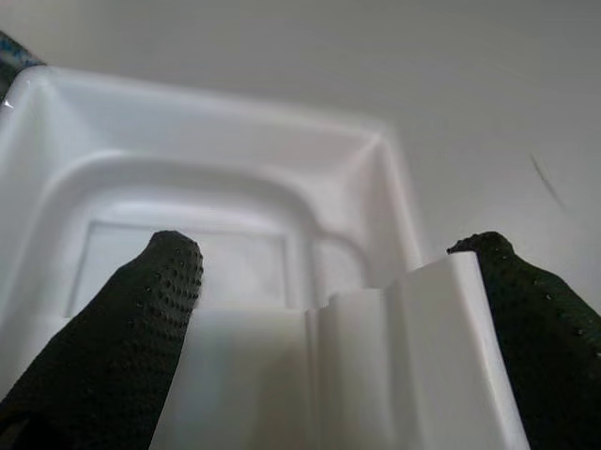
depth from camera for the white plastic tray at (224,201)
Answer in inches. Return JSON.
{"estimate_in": 4.6}
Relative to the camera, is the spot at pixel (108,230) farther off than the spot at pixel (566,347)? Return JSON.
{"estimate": true}
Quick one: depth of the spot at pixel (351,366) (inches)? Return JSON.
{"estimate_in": 3.3}
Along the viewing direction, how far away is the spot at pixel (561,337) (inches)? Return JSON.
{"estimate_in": 2.4}
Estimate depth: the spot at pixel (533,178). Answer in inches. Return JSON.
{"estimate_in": 6.5}
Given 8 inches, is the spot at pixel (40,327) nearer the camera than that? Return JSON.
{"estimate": true}
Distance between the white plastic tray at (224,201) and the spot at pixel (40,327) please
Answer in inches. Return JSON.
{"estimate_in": 2.2}
